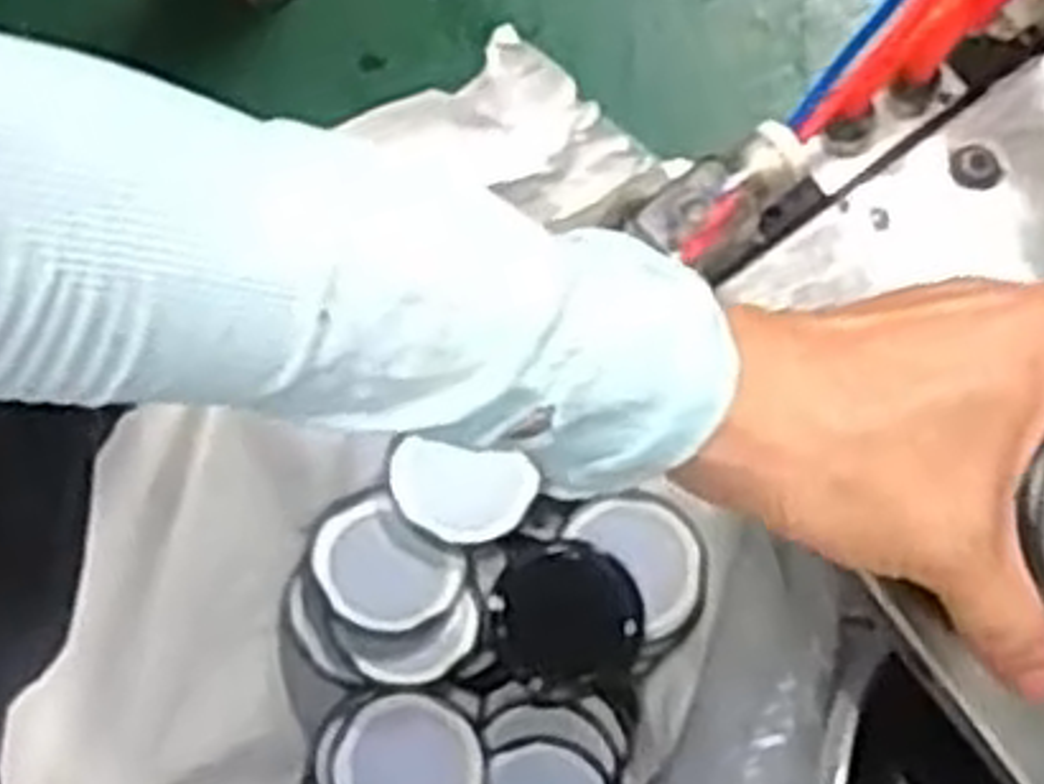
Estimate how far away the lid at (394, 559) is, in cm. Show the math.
Edge pixels: (321, 519), (444, 614)
Real size ≈ 6.5 cm
Size in the image = √((444 − 321)² + (614 − 519)²) = 155 px
Focal length ≈ 1650 px
Distance from the camera = focal length × real size ÷ size in the image = 1650 × 6.5 ÷ 155 = 69.2 cm
